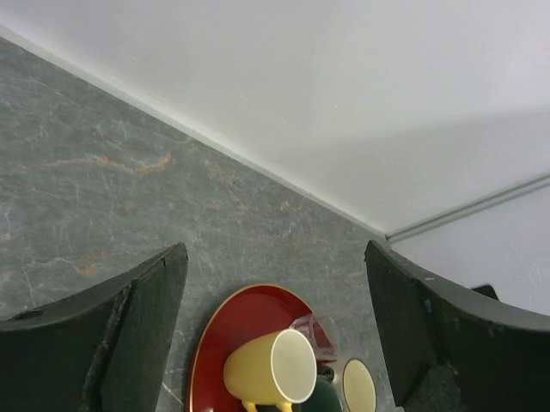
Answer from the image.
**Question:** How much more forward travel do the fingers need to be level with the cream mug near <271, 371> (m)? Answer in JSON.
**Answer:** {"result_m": 0.015}

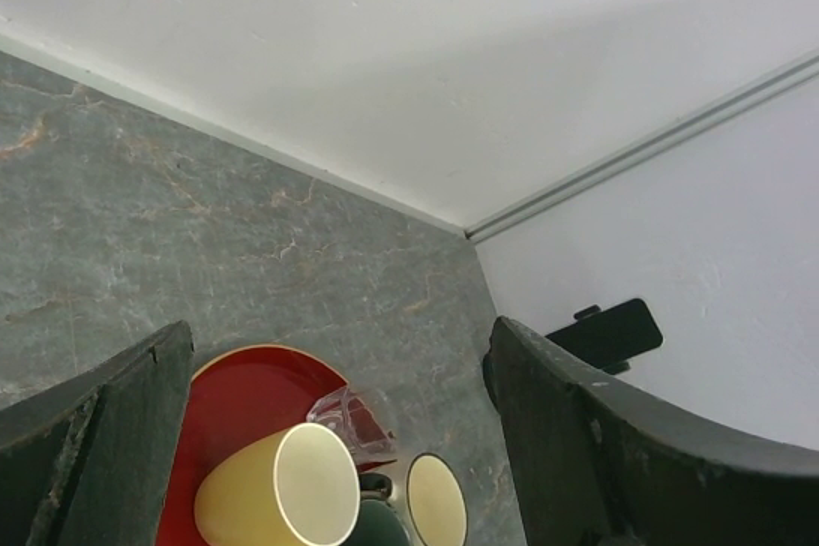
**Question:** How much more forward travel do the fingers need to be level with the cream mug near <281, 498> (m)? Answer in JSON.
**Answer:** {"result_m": 0.036}

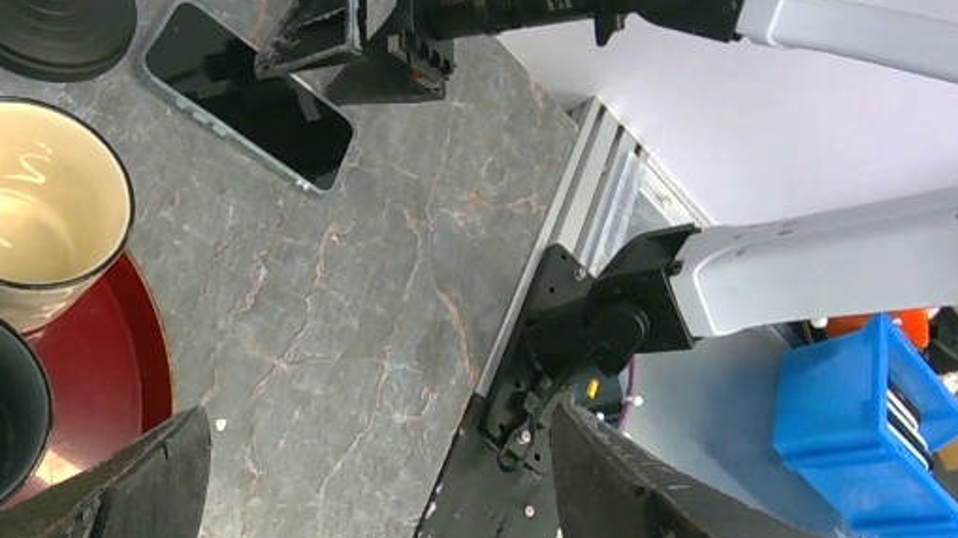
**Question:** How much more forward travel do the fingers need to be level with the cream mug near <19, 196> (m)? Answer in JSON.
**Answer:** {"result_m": 0.203}

